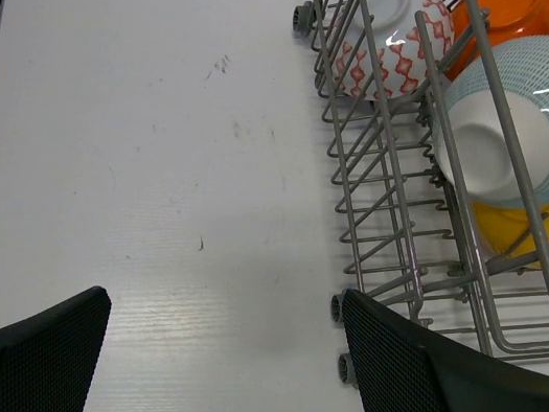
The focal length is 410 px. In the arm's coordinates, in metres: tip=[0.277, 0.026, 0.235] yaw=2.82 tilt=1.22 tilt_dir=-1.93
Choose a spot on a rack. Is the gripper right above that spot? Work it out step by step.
Rack: at (437, 267)
Where the gripper would land: (210, 354)
Gap right in the picture ≈ 0.219 m
Gap up in the picture ≈ 0.087 m
Picture right, in the arm's axes = (cos(yaw), sin(yaw)) = (cos(2.82), sin(2.82)) = (-0.949, 0.316)
Picture up, in the arm's axes = (-sin(yaw), cos(yaw)) = (-0.316, -0.949)
Move = gap right × picture right + gap up × picture up = 0.219 × (-0.949, 0.316) + 0.087 × (-0.316, -0.949) = (-0.235, -0.013) m
New position = tip + move = (0.277, 0.026) + (-0.235, -0.013) = (0.042, 0.013) m
Distance to move = √((-0.235)² + (-0.013)²) = 0.235 m
Lined up (within 0.02 m)? 0.235 ≥ 0.02, so no
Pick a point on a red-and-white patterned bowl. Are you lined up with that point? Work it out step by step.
Red-and-white patterned bowl: at (395, 31)
Where the gripper would land: (210, 354)
Gap right in the picture ≈ 0.146 m
Gap up in the picture ≈ 0.261 m
Picture right, in the arm's axes = (cos(yaw), sin(yaw)) = (cos(2.82), sin(2.82)) = (-0.949, 0.316)
Picture up, in the arm's axes = (-sin(yaw), cos(yaw)) = (-0.316, -0.949)
Move = gap right × picture right + gap up × picture up = 0.146 × (-0.949, 0.316) + 0.261 × (-0.316, -0.949) = (-0.221, -0.202) m
New position = tip + move = (0.277, 0.026) + (-0.221, -0.202) = (0.056, -0.176) m
Distance to move = √((-0.221)² + (-0.202)²) = 0.299 m
Lined up (within 0.02 m)? 0.299 ≥ 0.02, so no
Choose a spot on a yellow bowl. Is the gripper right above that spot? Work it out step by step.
Yellow bowl: at (500, 225)
Where the gripper would land: (210, 354)
Gap right in the picture ≈ 0.238 m
Gap up in the picture ≈ 0.102 m
Picture right, in the arm's axes = (cos(yaw), sin(yaw)) = (cos(2.82), sin(2.82)) = (-0.949, 0.316)
Picture up, in the arm's axes = (-sin(yaw), cos(yaw)) = (-0.316, -0.949)
Move = gap right × picture right + gap up × picture up = 0.238 × (-0.949, 0.316) + 0.102 × (-0.316, -0.949) = (-0.258, -0.022) m
New position = tip + move = (0.277, 0.026) + (-0.258, -0.022) = (0.019, 0.004) m
Distance to move = √((-0.258)² + (-0.022)²) = 0.259 m
Lined up (within 0.02 m)? 0.259 ≥ 0.02, so no
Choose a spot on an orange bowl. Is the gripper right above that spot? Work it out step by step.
Orange bowl: at (517, 16)
Where the gripper would land: (210, 354)
Gap right in the picture ≈ 0.255 m
Gap up in the picture ≈ 0.281 m
Picture right, in the arm's axes = (cos(yaw), sin(yaw)) = (cos(2.82), sin(2.82)) = (-0.949, 0.316)
Picture up, in the arm's axes = (-sin(yaw), cos(yaw)) = (-0.316, -0.949)
Move = gap right × picture right + gap up × picture up = 0.255 × (-0.949, 0.316) + 0.281 × (-0.316, -0.949) = (-0.331, -0.186) m
New position = tip + move = (0.277, 0.026) + (-0.331, -0.186) = (-0.054, -0.160) m
Distance to move = √((-0.331)² + (-0.186)²) = 0.380 m
Lined up (within 0.02 m)? 0.380 ≥ 0.02, so no
